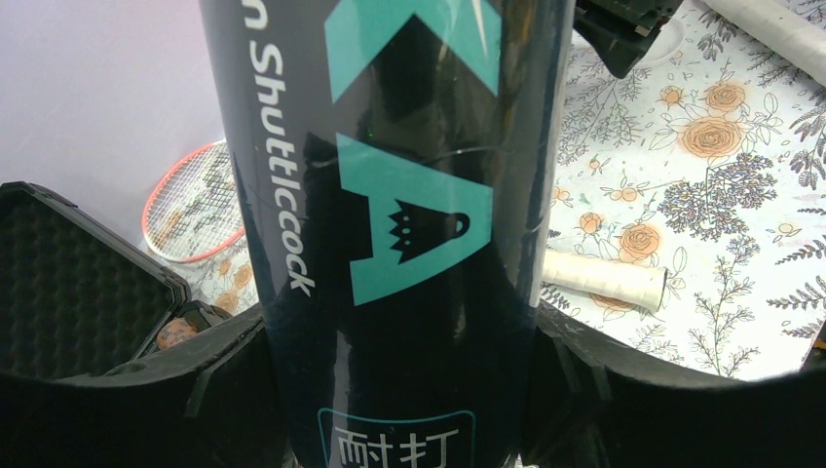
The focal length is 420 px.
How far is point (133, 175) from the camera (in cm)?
60.3
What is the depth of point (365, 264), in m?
0.067
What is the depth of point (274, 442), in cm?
10.8
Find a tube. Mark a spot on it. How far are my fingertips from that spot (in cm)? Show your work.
Where the fingertips would meet: at (408, 291), depth ≈ 14.9 cm
Tube: at (391, 97), depth ≈ 5.5 cm
Ahead = object depth − fingertip depth = 5.5 − 14.9 = -9.4 cm
Right of the fingertips ≈ -0.1 cm
Down from the fingertips ≈ -3.7 cm
Total distance = √(ahead² + right² + down²) = √((-9.4)² + (-0.1)² + (-3.7)²) = 10.1 cm
